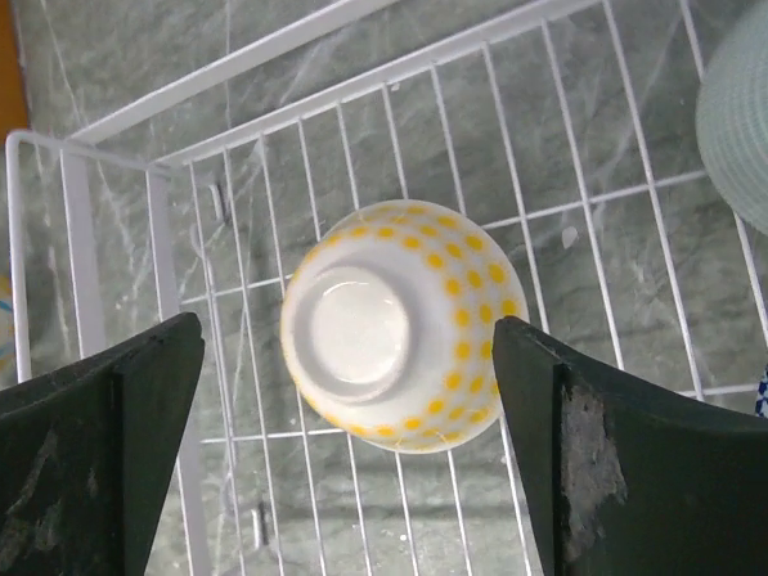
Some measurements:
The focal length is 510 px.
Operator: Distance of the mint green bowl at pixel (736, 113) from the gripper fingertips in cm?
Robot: 14.9 cm
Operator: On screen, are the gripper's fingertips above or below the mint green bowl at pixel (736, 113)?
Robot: below
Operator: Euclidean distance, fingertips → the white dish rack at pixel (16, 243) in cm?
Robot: 17.7 cm
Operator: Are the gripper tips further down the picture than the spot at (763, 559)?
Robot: no
